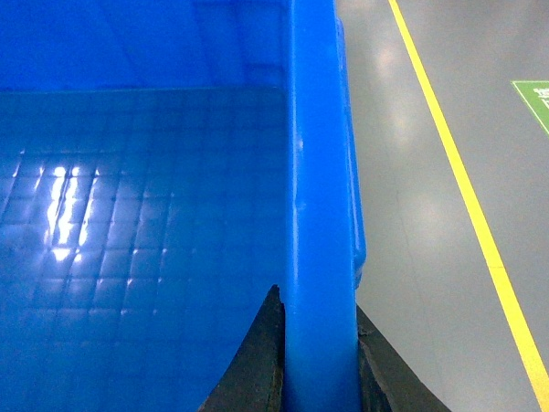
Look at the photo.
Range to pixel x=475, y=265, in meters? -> 1.247 m
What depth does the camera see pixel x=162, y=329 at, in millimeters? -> 231 mm
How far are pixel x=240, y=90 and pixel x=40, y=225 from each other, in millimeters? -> 188 mm
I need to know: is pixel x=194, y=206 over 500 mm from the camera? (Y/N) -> N
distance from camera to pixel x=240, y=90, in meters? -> 0.312 m
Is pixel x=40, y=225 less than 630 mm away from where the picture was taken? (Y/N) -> Y
